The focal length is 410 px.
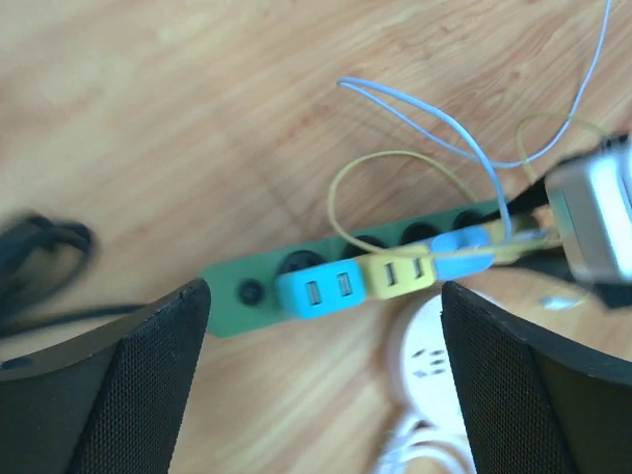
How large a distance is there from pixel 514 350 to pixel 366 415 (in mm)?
217

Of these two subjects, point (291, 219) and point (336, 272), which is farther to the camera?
point (291, 219)

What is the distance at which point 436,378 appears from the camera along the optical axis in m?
0.273

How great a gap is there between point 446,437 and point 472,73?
313mm

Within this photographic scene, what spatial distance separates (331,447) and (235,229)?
0.536ft

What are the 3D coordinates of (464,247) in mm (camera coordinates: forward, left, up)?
(243, -90, -7)

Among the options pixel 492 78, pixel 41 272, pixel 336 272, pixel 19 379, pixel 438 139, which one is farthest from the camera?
pixel 492 78

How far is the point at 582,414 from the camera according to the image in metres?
0.067

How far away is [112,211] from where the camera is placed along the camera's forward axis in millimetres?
265

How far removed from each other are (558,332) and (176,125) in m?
0.353

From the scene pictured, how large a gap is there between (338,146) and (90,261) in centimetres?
19.2

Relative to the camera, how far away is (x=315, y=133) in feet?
1.038

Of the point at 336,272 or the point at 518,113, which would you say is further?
the point at 518,113

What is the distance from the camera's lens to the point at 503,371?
0.320ft

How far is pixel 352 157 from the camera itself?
1.054ft

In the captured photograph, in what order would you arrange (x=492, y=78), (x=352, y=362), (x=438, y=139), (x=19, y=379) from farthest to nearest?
(x=492, y=78), (x=438, y=139), (x=352, y=362), (x=19, y=379)

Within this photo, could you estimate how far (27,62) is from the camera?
0.269 metres

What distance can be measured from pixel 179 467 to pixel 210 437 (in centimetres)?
2.4

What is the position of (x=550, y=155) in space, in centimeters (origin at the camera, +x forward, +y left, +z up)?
(38.0, -22.4, 7.8)

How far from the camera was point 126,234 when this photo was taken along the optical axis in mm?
265

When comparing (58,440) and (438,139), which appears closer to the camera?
(58,440)

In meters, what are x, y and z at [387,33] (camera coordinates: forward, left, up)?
(0.355, -0.063, 0.179)

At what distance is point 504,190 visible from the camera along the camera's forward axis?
0.357 meters
